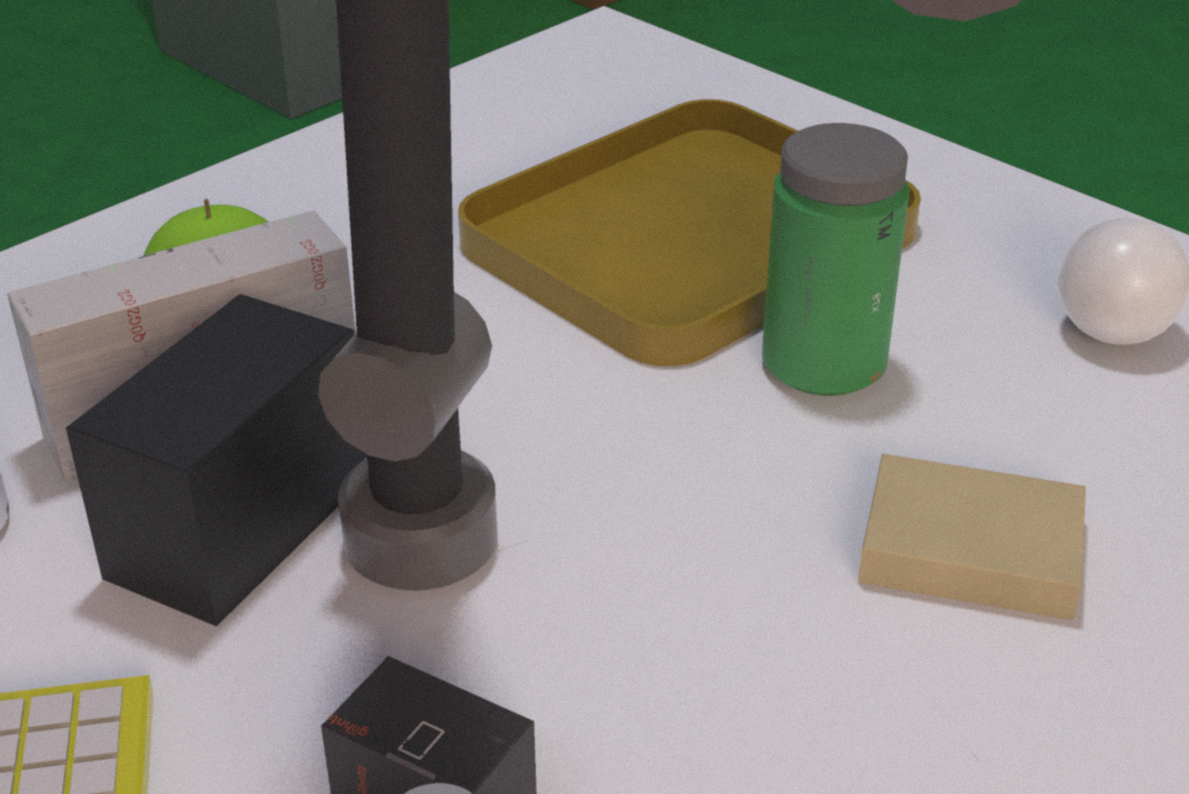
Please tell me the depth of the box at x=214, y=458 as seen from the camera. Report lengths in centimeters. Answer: The depth is 67.1 centimetres.
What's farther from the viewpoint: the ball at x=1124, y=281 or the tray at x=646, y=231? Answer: The tray is deeper.
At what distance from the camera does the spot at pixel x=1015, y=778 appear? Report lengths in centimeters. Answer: Depth: 64.0 centimetres.
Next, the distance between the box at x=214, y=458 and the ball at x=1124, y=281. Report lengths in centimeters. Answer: I'd say 46.4 centimetres.
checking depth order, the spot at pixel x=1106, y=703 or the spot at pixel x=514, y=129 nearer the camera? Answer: That would be the spot at pixel x=1106, y=703.
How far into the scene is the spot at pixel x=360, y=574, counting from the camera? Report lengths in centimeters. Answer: Close to 72.9 centimetres.
